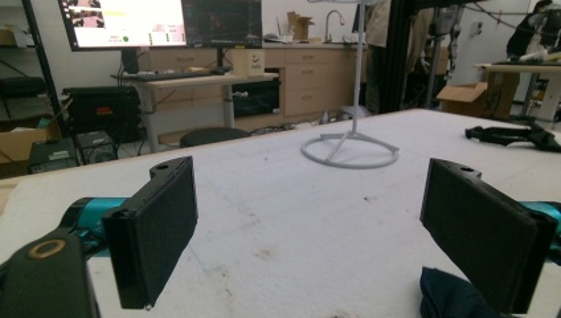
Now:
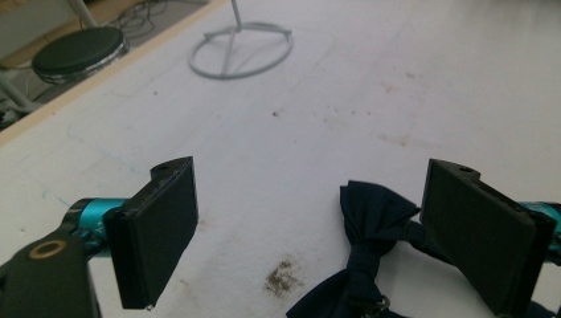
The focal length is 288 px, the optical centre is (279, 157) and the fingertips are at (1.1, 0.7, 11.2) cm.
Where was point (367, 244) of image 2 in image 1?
out of view
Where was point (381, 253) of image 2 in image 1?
out of view
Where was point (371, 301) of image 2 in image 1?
out of view
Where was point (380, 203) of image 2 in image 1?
[469, 297]
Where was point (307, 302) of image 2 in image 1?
out of view
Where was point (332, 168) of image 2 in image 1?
[414, 255]
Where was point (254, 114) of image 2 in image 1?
[346, 194]
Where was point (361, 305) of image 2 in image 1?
out of view
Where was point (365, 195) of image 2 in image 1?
[452, 288]
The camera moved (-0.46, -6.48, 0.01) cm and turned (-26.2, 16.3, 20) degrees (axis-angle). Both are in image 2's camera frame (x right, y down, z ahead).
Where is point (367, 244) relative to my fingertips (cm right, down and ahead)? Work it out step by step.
Match in image 1: out of view, so can't triangulate
Depth ~ 16.6 cm
Right of the camera = (x - centre x) * depth / focal length = (367 - 279) * 16.6 / 288 = 5.1 cm
Down from the camera = (y - centre y) * depth / focal length = (244 - 157) * 16.6 / 288 = 5.0 cm
Offset = (right, down, depth) - fingertips = (5.1, 5.0, 16.6) - (1.1, 0.7, 11.2) = (4.0, 4.3, 5.4) cm
If I closed now, would that point be between the fingertips? no
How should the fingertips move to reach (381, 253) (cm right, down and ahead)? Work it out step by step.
Match in image 1: out of view, so can't triangulate
Depth ~ 16.8 cm
Right of the camera = (x - centre x) * depth / focal length = (381 - 279) * 16.8 / 288 = 6.0 cm
Down from the camera = (y - centre y) * depth / focal length = (253 - 157) * 16.8 / 288 = 5.6 cm
Offset = (right, down, depth) - fingertips = (6.0, 5.6, 16.8) - (1.1, 0.7, 11.2) = (4.9, 4.9, 5.6) cm
If I closed now, would that point be between the fingertips? no
